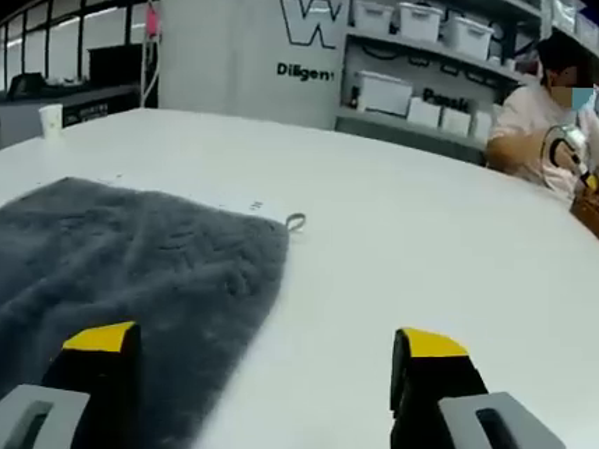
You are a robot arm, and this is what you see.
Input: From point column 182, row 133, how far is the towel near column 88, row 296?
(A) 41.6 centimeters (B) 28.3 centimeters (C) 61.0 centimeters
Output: C
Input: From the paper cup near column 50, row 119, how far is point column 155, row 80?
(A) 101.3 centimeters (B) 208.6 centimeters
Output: B
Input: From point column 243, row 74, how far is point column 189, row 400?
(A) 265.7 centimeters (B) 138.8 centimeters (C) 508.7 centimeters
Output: A
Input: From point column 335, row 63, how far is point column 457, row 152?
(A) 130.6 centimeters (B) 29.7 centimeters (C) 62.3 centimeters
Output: A
